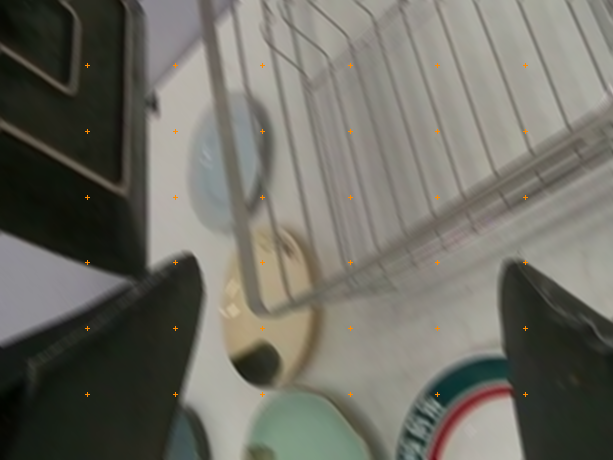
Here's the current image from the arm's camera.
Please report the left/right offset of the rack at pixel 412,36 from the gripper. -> 3.2 centimeters to the right
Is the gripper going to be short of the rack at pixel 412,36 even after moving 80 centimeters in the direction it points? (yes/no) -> No
